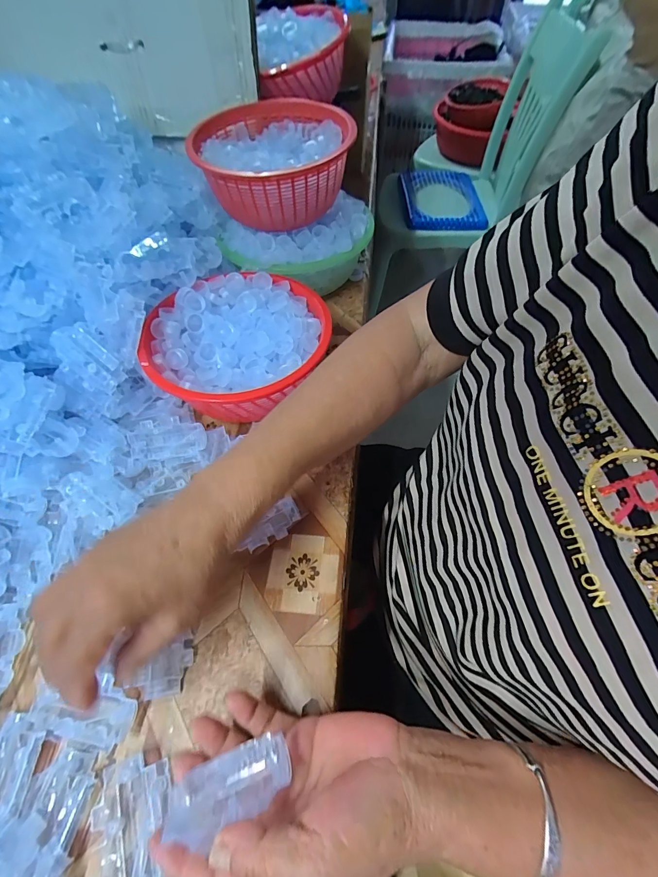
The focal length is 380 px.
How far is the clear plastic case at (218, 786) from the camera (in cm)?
20.7
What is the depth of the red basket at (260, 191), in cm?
44.3
